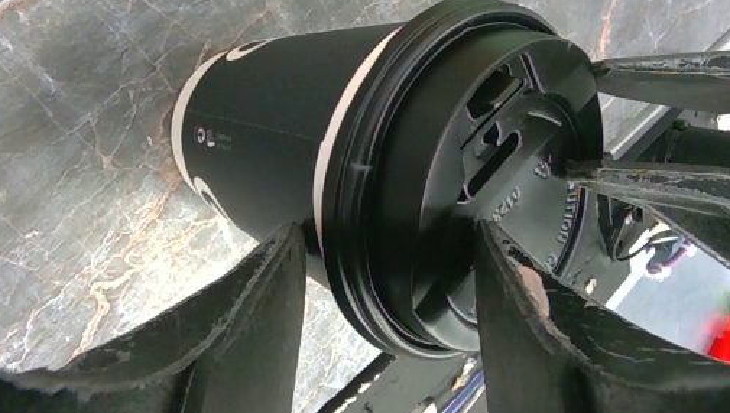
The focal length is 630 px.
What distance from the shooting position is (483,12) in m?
0.14

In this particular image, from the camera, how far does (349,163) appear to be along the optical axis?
5.17 inches

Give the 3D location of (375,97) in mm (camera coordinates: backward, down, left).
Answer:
(-133, -24, -2)

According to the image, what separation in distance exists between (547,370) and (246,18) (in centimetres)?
18.5

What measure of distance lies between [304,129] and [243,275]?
1.93 inches

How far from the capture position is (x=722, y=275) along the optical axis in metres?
0.66

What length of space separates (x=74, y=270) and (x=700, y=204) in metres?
0.18

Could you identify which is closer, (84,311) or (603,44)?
(84,311)

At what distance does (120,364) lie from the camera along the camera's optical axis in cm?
7.2

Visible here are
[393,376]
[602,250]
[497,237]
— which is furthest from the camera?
[602,250]

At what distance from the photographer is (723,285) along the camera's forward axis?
671mm

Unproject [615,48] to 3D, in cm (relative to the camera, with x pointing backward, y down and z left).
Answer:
(-40.8, -10.7, -17.0)

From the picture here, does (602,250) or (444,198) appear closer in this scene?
(444,198)

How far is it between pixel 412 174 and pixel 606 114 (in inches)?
13.11

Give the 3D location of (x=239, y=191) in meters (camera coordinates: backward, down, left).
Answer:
(-0.177, -0.004, 0.035)

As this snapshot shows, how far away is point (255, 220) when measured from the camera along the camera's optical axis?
177 millimetres

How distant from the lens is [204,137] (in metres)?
0.19

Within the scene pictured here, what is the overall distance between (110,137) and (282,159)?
78mm

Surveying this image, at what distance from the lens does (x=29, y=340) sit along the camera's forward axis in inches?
7.89

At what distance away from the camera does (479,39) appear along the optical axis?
13.7 centimetres

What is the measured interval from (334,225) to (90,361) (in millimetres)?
64

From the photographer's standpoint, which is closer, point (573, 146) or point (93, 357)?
point (93, 357)

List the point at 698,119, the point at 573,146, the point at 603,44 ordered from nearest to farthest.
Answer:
1. the point at 573,146
2. the point at 603,44
3. the point at 698,119
